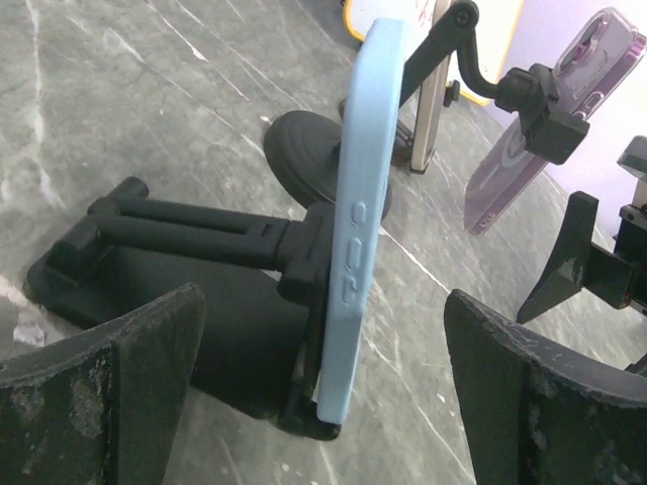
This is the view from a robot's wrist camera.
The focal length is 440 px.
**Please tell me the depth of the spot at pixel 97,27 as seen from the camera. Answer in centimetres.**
Close to 28.8 centimetres.

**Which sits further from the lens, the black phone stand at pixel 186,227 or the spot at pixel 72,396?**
That's the black phone stand at pixel 186,227.

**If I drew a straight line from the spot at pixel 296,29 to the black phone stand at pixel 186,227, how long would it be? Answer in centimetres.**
I get 40.2 centimetres.

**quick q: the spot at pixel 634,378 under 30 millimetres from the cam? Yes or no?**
No.

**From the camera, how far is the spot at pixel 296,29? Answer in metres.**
0.494 metres, roughly.

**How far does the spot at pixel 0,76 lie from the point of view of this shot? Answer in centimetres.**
That's 22.1 centimetres.

